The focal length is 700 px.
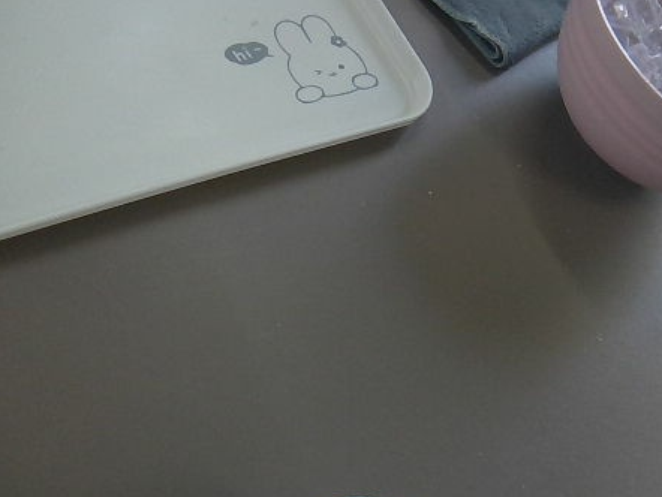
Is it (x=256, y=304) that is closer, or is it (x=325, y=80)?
(x=256, y=304)

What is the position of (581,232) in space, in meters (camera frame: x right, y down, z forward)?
(0.162, -0.010, 0.444)

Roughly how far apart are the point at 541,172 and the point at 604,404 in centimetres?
15.7

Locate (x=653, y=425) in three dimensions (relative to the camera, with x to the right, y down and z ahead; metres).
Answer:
(0.186, 0.102, 0.390)

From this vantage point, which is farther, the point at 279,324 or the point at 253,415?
the point at 279,324

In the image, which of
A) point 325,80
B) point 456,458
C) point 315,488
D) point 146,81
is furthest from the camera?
point 325,80

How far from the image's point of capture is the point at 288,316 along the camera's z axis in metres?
0.35

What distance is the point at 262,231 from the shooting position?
373 millimetres

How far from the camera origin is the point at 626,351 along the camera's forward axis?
410 millimetres

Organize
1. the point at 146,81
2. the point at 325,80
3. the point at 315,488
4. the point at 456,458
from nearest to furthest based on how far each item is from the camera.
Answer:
the point at 315,488 < the point at 456,458 < the point at 146,81 < the point at 325,80

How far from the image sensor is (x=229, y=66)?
16.41 inches

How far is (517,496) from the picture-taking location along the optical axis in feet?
1.13

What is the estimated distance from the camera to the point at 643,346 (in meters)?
0.42

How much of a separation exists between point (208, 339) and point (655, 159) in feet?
0.90

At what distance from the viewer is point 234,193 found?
379 millimetres

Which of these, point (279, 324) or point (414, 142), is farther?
point (414, 142)

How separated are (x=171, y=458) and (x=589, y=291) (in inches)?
10.48

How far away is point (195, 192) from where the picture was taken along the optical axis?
371 millimetres

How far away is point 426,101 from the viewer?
1.439ft

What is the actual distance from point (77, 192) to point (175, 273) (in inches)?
2.46

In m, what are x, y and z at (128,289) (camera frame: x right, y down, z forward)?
(-0.096, 0.020, 0.335)

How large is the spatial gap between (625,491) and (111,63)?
364mm

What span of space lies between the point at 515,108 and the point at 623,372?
0.629 feet
